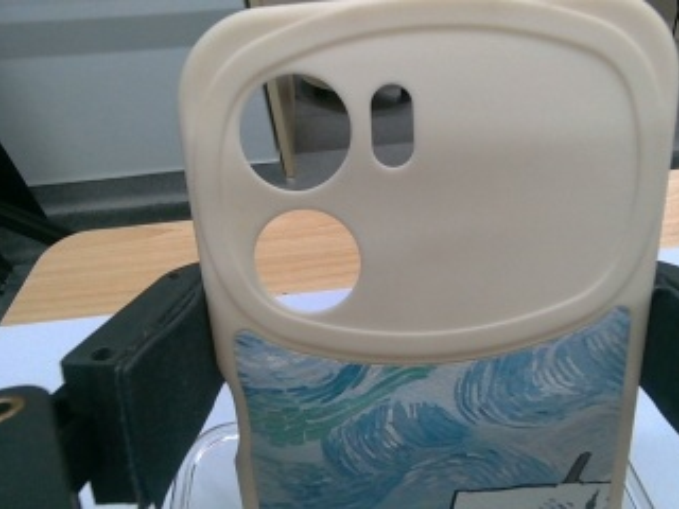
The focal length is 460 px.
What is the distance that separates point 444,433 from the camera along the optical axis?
81mm

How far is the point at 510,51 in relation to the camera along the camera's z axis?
65 mm

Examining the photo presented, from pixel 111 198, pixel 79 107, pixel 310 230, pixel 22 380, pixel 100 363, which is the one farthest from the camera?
pixel 111 198

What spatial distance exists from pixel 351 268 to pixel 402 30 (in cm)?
19.5

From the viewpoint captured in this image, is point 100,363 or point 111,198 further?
point 111,198

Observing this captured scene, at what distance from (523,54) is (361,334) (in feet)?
0.17

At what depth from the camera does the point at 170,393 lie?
74 millimetres

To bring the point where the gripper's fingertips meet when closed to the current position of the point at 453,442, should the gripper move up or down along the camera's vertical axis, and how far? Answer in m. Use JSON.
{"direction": "down", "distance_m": 0.026}

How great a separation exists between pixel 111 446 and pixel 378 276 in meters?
0.04

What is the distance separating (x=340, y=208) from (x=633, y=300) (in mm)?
53

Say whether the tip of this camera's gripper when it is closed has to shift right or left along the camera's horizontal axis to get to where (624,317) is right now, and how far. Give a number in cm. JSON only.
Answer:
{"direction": "right", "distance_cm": 3.1}

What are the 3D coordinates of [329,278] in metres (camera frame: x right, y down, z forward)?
(-0.005, 0.013, 0.249)

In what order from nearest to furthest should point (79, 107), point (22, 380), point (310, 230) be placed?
point (22, 380), point (310, 230), point (79, 107)

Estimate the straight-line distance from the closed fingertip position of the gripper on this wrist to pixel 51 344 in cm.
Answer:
20.0

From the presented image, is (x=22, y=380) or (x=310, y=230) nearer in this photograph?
(x=22, y=380)

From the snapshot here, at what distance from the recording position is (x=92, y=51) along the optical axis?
44.49 inches

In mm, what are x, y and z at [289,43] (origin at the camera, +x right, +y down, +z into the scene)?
(-7, -30, 67)

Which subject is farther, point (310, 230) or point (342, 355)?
point (310, 230)

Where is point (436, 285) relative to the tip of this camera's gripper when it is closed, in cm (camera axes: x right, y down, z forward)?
(-0.3, -0.2, -3.7)

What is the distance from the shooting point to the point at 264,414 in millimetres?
83

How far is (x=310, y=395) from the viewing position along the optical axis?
81 mm

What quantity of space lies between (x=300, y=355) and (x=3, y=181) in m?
1.27

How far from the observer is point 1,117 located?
1223mm

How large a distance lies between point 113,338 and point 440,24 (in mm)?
66

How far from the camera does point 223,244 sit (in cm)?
7.7

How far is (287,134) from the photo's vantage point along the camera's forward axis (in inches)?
54.72

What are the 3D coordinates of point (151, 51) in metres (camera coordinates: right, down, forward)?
(-0.446, -0.485, 1.135)
